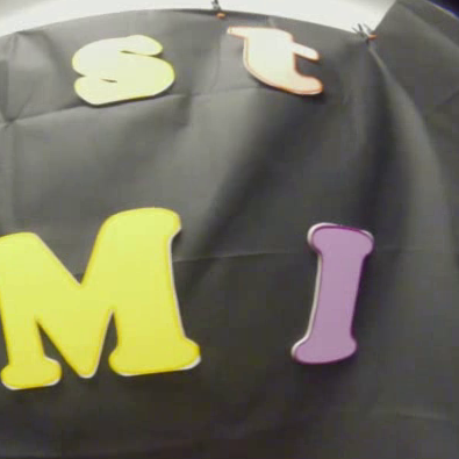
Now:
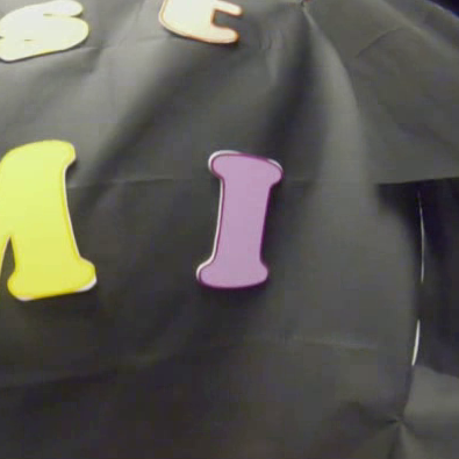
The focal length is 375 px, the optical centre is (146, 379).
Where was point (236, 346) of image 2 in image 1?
[326, 419]
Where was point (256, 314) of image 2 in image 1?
[343, 386]
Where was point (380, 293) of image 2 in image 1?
[456, 363]
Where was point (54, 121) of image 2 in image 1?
[153, 182]
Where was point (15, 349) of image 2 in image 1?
[110, 419]
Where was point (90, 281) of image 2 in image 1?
[193, 361]
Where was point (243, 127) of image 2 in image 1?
[336, 192]
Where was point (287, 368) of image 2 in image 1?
[371, 438]
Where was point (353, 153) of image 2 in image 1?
[435, 223]
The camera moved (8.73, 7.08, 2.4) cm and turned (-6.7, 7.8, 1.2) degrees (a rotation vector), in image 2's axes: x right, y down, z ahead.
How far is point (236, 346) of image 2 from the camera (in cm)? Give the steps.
Match in image 1: (326, 419)
Lens distortion: too large to triangulate
Depth by eye ≈ 67.4 cm
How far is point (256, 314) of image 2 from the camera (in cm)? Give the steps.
Match in image 1: (343, 386)
Lens distortion: too large to triangulate
Depth by eye ≈ 64.9 cm
